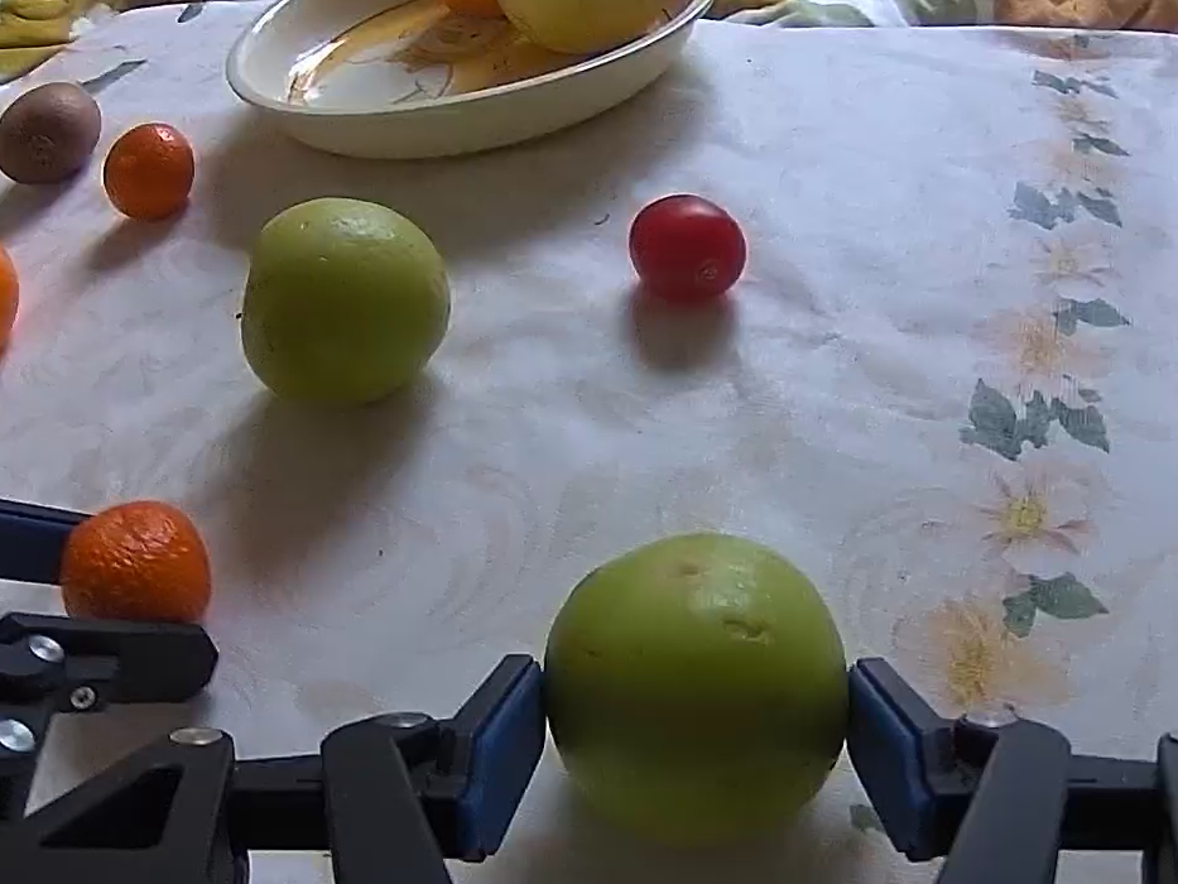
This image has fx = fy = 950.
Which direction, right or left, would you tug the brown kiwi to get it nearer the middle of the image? right
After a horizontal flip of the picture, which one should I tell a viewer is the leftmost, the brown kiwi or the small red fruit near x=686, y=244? the small red fruit
